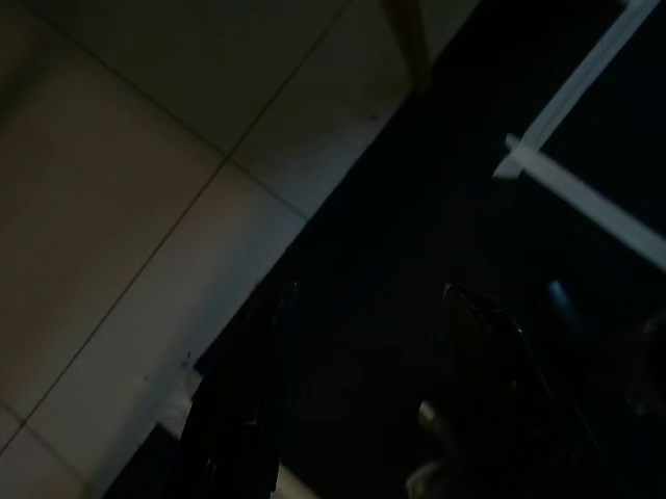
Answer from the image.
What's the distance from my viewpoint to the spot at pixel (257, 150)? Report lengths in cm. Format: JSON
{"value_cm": 77.0}
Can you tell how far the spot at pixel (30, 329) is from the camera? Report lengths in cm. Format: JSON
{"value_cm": 80.9}
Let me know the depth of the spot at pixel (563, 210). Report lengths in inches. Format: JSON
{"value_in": 26.6}
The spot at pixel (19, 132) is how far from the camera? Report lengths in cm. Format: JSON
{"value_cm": 85.8}
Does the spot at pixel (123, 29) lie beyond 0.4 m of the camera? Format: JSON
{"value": true}
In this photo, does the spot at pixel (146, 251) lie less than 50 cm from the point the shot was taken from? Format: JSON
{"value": false}
